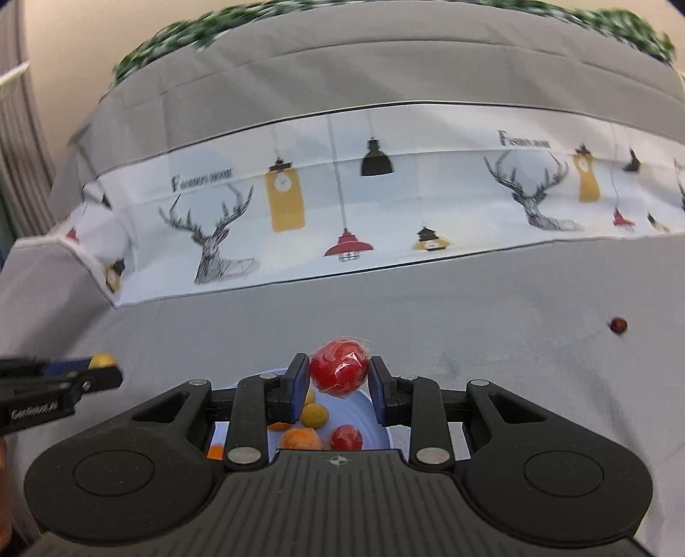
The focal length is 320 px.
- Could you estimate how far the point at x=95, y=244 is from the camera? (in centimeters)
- 46.6 centimeters.
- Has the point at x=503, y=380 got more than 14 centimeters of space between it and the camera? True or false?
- True.
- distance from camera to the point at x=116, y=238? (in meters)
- 0.518 meters.
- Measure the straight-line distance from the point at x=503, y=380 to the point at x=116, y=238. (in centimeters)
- 68.3 centimeters.
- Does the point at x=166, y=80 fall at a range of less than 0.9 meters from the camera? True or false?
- True.
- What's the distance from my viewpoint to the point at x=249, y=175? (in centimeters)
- 54.4 centimeters.
